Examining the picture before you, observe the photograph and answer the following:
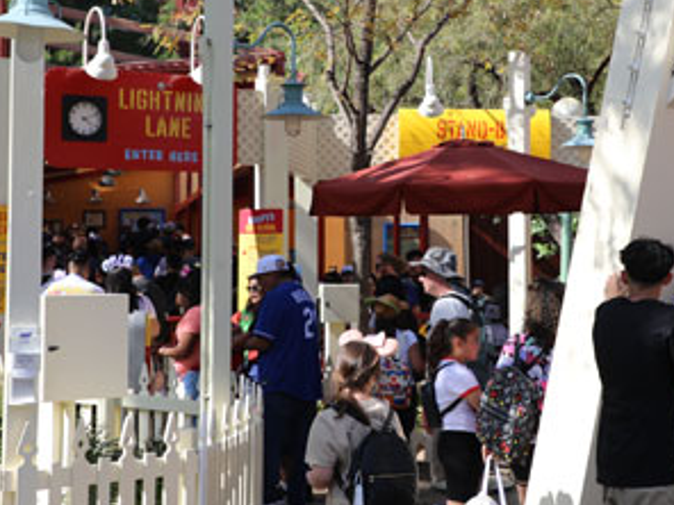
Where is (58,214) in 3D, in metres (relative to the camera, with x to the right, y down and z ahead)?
(-6.45, -0.88, 34.21)

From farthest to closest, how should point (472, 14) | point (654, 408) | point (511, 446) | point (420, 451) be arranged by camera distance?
point (472, 14)
point (420, 451)
point (511, 446)
point (654, 408)

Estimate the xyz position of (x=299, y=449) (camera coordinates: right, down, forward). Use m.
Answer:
(-0.27, 1.44, 10.82)

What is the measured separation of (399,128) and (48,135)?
8147 mm

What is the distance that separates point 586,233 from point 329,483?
62.7 inches

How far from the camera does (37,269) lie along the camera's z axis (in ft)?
26.1

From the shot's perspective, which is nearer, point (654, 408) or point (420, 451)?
point (654, 408)

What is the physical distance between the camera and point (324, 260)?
31.5 metres

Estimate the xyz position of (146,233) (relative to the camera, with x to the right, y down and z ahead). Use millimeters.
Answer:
(-2975, -310, 23084)

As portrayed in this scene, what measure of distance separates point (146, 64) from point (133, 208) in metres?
15.6

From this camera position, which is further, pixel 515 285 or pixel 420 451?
pixel 515 285

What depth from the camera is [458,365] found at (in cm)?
830

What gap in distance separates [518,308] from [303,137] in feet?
11.7

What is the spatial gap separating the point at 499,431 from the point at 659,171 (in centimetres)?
190

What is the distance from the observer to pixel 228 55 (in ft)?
30.1

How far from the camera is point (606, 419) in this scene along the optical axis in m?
5.88

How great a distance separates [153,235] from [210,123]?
12.7 meters

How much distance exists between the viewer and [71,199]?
34264 millimetres

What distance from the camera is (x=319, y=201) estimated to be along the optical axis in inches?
510

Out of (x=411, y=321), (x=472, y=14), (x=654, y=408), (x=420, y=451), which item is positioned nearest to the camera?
(x=654, y=408)

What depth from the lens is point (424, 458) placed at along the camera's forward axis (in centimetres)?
1358

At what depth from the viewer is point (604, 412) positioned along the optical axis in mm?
5902

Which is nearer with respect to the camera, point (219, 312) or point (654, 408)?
point (654, 408)
